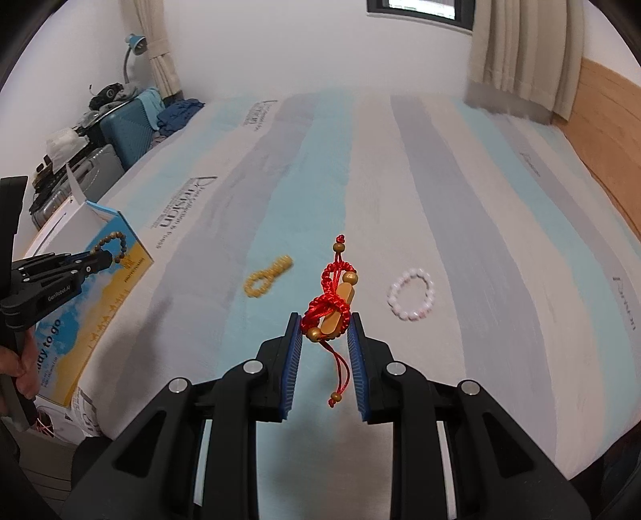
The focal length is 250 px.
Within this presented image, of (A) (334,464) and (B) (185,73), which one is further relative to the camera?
(B) (185,73)

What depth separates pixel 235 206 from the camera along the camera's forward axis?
0.465m

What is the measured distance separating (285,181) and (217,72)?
0.948m

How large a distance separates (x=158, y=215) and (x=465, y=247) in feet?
2.088

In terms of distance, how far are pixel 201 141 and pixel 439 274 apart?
0.880 meters

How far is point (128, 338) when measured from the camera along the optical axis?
0.268m

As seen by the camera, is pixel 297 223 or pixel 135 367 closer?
pixel 135 367

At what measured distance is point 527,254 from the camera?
34.8 centimetres

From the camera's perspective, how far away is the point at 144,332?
27.7 centimetres

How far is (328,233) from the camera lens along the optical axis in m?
0.397

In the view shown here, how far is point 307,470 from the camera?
18.3 cm

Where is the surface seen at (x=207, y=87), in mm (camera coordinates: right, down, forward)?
(-615, -891, 930)

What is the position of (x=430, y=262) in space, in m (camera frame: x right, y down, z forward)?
(0.153, 0.003, 0.347)

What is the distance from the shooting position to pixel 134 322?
0.940 ft

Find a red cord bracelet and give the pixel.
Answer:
(331, 298)

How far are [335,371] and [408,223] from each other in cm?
27.5

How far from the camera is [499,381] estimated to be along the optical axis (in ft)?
0.729

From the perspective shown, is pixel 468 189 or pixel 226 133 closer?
pixel 468 189
